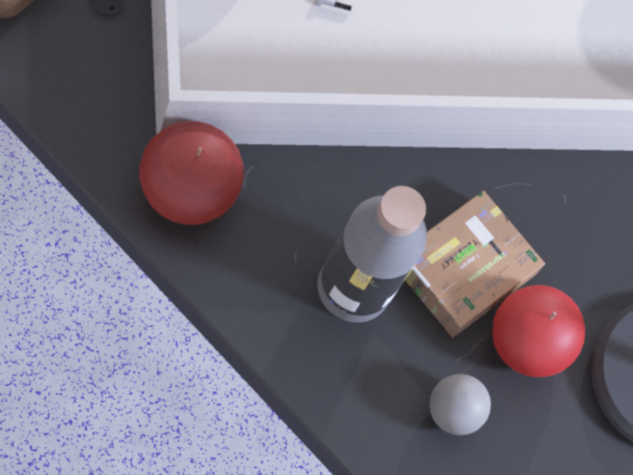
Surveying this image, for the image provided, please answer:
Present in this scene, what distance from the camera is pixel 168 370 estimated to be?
2.465m

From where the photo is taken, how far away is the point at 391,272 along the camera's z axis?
1.438 m

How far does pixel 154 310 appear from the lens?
97.93 inches

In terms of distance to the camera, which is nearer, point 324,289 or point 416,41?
point 324,289

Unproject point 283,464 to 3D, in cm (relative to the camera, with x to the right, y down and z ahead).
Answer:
(-3.8, 26.0, 245.2)

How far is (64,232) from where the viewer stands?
2.500 metres

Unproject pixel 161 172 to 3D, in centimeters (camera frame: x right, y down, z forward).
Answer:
(-10.8, -4.5, 148.5)

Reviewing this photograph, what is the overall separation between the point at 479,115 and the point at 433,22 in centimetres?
11.7

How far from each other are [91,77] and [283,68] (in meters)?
0.144

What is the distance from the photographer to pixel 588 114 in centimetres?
155.6

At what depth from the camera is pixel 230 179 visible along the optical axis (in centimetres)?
149.4

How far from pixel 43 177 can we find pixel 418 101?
107.2 centimetres

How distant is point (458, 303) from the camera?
60.21 inches

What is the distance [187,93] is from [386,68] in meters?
0.187

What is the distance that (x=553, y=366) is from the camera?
1.507 m

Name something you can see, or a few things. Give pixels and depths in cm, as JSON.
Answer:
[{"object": "ball", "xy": [460, 404], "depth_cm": 148.5}, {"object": "bottle", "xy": [373, 255], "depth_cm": 142.7}]
